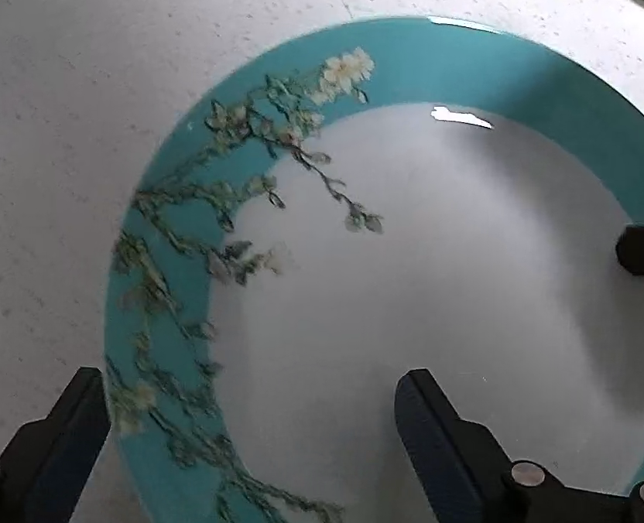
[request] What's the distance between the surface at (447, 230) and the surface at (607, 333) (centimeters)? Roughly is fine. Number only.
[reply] 8
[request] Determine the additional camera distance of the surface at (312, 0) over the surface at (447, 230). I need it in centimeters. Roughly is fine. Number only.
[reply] 6
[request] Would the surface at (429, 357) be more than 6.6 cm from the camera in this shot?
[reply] Yep.
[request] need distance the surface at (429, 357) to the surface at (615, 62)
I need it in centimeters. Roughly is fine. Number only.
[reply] 24
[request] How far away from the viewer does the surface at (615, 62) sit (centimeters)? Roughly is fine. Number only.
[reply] 25
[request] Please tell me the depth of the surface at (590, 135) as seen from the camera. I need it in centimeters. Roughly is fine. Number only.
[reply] 18
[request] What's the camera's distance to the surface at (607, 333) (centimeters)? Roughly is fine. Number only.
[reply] 17
